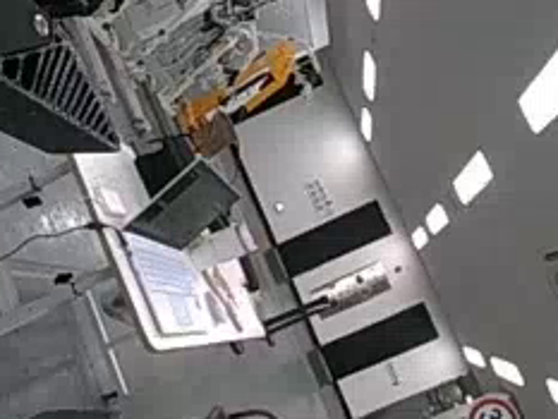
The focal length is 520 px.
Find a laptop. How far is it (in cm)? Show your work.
Location: (197, 199)
Endpoints: (156, 239), (219, 176)
Size in pixels = sqrt((219 - 156)^2 + (239 - 176)^2) = 89 px
Physical size ≈ 21.5 cm
Depth = focal length * physical size / size in pixels = 520 * 21.5 / 89 = 125.6 cm
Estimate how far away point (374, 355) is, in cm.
981.3
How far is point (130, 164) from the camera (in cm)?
139.1
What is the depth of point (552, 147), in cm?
347.4
